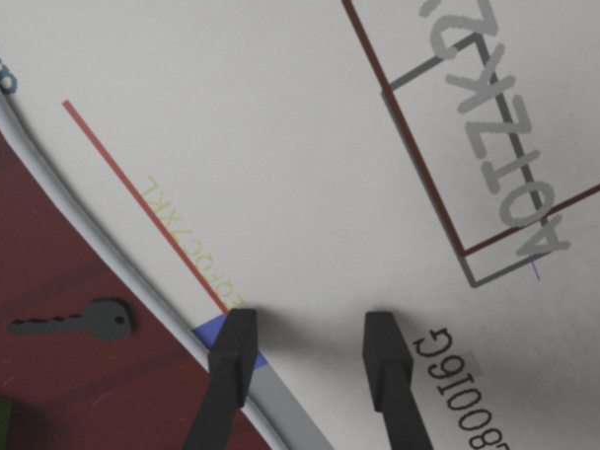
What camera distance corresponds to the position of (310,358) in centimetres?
13.4

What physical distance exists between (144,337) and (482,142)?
0.15m

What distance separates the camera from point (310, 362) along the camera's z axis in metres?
0.14

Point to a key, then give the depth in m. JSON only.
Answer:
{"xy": [91, 319], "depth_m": 0.128}

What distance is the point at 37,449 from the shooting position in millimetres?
156

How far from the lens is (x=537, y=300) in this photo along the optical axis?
12.4cm

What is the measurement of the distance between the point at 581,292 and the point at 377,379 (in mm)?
94

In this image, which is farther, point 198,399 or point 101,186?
point 198,399

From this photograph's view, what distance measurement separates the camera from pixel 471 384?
0.14 meters

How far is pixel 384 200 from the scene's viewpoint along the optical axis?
113mm

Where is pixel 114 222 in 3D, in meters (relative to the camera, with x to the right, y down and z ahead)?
(-0.069, -0.001, 0.117)

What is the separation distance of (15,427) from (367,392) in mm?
170

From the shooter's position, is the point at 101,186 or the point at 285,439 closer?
the point at 101,186

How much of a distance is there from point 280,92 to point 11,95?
8.8cm

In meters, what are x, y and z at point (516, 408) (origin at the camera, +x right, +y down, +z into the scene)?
(0.100, 0.084, 0.141)

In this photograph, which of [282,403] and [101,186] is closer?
[101,186]

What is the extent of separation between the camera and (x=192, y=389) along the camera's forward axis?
14.3 cm

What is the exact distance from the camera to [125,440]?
0.15 m
